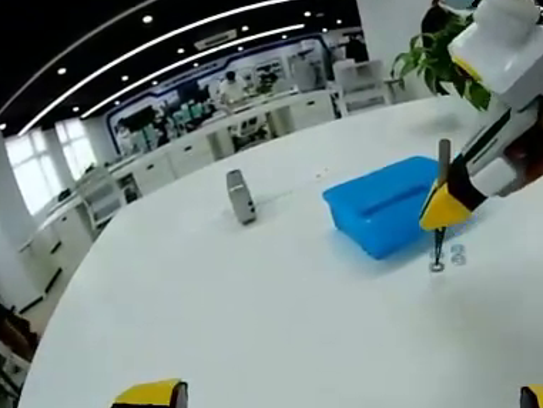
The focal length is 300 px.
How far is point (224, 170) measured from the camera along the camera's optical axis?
0.93 m

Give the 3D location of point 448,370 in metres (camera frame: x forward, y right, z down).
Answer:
(0.162, 0.120, 0.119)

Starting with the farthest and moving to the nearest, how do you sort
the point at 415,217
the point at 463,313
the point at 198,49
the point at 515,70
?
1. the point at 198,49
2. the point at 415,217
3. the point at 463,313
4. the point at 515,70

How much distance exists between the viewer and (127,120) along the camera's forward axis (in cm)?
512.9

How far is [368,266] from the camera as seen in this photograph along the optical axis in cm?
30.5

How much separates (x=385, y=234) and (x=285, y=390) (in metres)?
0.18

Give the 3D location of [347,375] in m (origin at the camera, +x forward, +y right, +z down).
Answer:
(0.197, 0.052, 0.131)

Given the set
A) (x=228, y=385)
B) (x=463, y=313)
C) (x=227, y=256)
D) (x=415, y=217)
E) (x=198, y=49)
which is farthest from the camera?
(x=198, y=49)

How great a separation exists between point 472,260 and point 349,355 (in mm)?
159

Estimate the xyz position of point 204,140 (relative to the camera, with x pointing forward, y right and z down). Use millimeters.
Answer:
(2618, -618, -564)

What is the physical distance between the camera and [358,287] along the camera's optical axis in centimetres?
28.1

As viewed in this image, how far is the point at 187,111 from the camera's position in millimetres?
5304

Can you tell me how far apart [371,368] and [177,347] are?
21.2 centimetres

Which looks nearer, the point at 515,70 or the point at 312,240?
the point at 515,70

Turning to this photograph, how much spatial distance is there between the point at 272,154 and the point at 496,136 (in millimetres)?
752

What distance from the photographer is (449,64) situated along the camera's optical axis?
0.57 m

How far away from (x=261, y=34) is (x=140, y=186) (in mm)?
3899

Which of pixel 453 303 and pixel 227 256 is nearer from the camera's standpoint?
pixel 453 303

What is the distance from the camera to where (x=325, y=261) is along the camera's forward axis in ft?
1.11

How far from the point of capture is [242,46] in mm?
5134

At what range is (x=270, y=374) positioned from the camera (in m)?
0.23

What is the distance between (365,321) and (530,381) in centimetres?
15.0

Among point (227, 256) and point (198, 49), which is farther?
point (198, 49)
